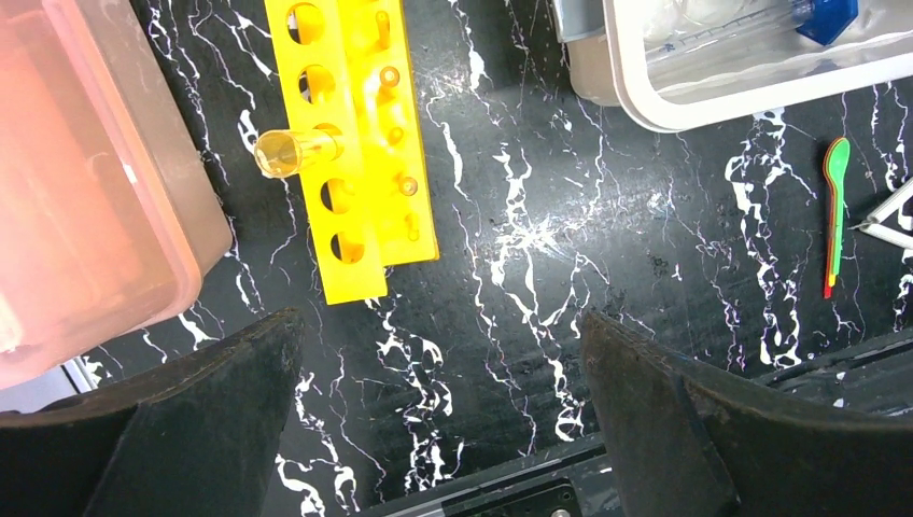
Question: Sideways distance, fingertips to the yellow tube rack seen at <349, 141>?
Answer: 0.055m to the left

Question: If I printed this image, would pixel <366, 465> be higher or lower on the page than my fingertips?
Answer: Lower

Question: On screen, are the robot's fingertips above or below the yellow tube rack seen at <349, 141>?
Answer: Below

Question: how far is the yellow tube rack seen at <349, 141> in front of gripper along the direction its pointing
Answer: Approximately 0.145m

